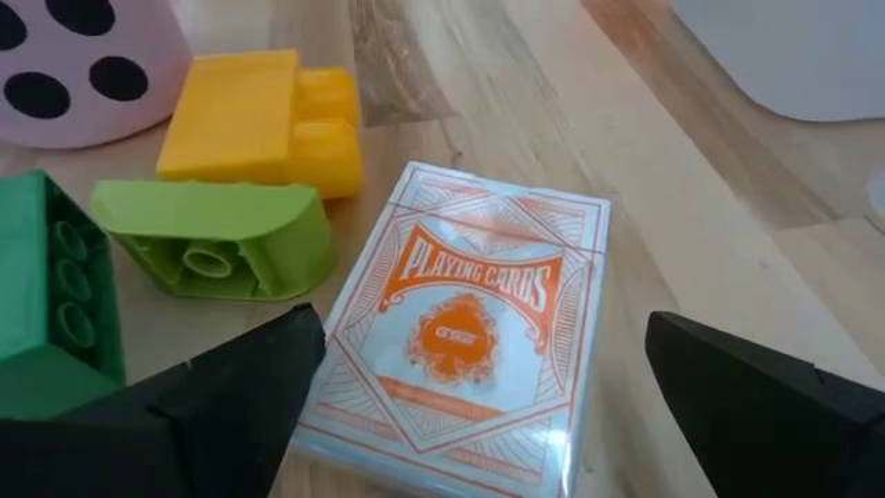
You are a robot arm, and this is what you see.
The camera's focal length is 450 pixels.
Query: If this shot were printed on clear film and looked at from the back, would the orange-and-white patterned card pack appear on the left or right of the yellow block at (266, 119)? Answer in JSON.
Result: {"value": "left"}
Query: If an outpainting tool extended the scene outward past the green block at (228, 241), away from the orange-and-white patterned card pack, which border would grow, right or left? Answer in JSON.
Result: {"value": "left"}
